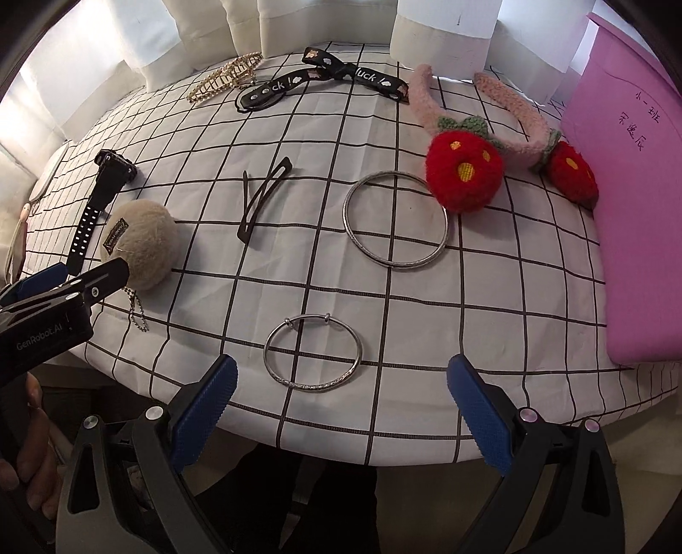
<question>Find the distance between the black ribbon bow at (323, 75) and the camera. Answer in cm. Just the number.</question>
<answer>19.8</answer>
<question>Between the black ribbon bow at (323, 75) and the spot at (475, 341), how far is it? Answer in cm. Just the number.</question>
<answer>27.2</answer>
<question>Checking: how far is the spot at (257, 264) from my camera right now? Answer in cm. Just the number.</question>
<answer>15.9</answer>
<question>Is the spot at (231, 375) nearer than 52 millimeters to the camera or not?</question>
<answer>No.</answer>
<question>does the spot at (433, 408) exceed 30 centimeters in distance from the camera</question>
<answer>No.</answer>
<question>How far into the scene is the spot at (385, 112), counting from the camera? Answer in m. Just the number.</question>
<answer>0.193</answer>
